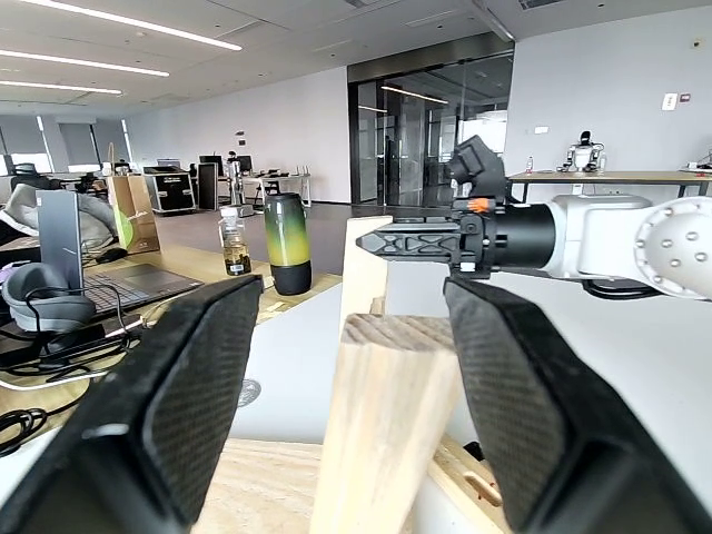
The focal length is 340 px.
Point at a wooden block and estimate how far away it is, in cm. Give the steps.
Position in the image: (396, 386)
Edge pixels: (329, 418), (441, 436)
Size in pixels = sqrt((441 - 329)^2 + (436 - 418)^2) = 113 px
True size ≈ 3.8 cm
Depth = focal length * true size / size in pixels = 340 * 3.8 / 113 = 11.4 cm
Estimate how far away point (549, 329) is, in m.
0.064
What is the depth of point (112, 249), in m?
1.171
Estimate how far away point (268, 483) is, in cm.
27.6
